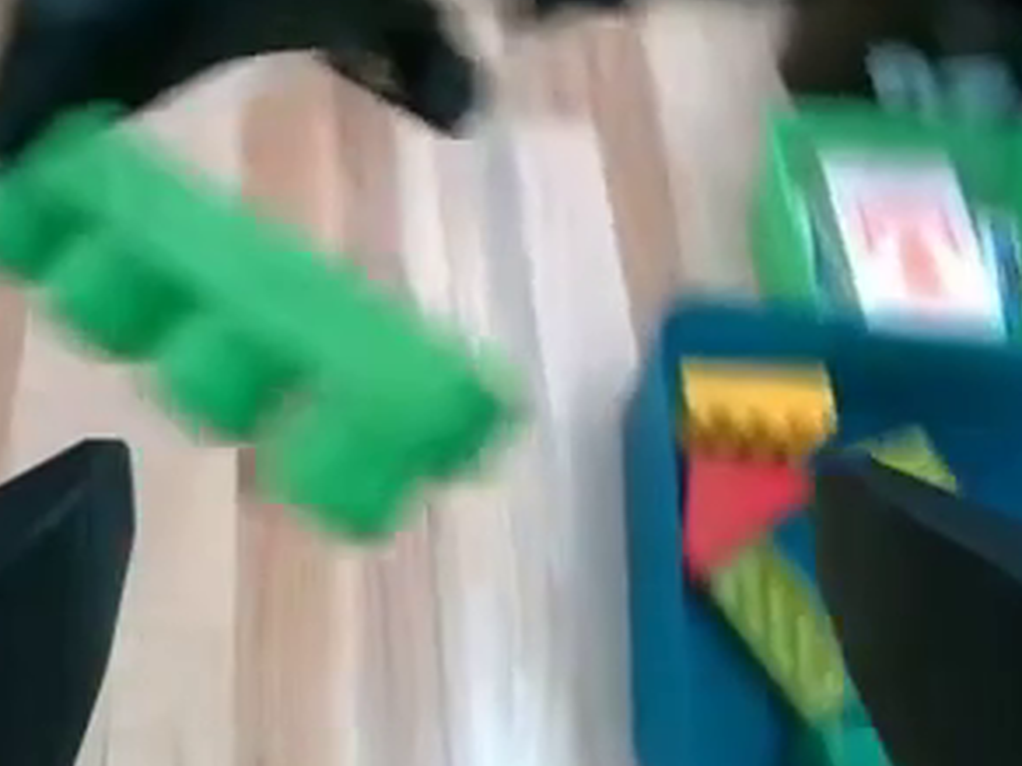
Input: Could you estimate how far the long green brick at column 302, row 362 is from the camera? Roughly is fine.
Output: approx. 19 cm
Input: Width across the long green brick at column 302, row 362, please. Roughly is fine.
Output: approx. 4 cm
